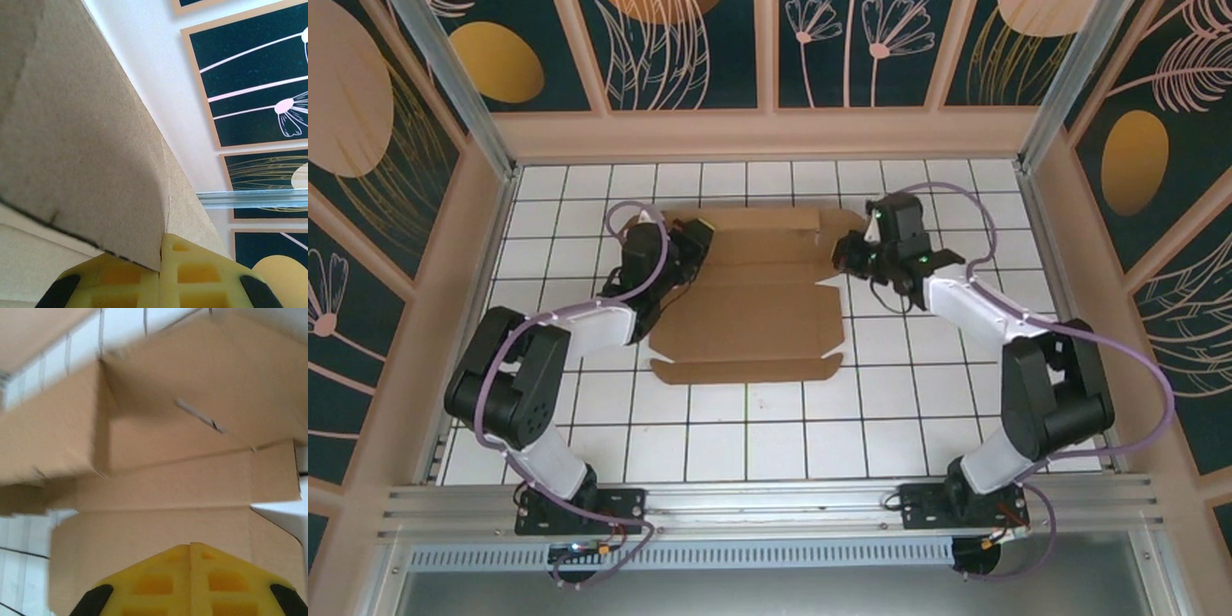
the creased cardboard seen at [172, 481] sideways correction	1.6 centimeters left
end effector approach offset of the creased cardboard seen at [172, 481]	17.0 centimeters
